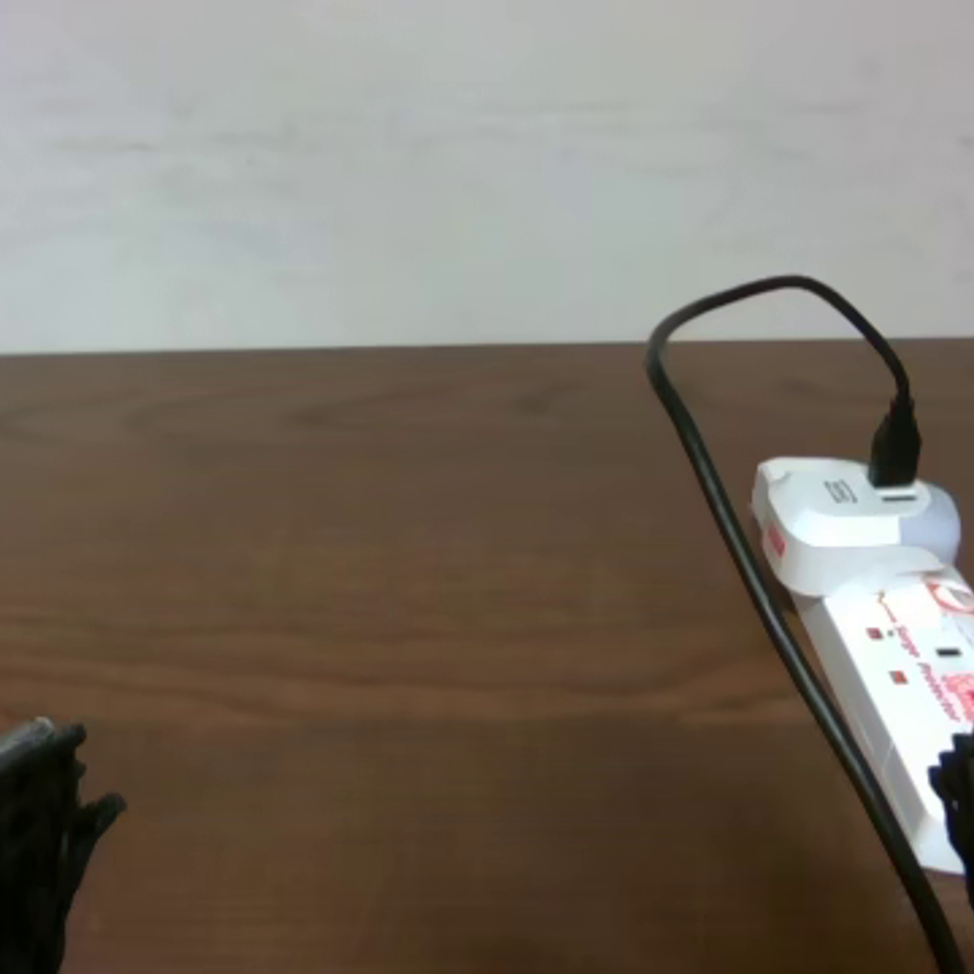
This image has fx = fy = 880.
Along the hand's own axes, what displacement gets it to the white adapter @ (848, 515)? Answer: 5.2 in to the right / 3.1 in down / 9.1 in forward
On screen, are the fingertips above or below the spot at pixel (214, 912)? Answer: above
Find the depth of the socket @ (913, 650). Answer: 12.3 in
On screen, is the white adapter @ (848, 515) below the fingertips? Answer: no
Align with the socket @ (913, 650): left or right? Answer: right
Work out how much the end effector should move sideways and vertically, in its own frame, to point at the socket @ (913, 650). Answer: 5.8 in to the right / 4.5 in down
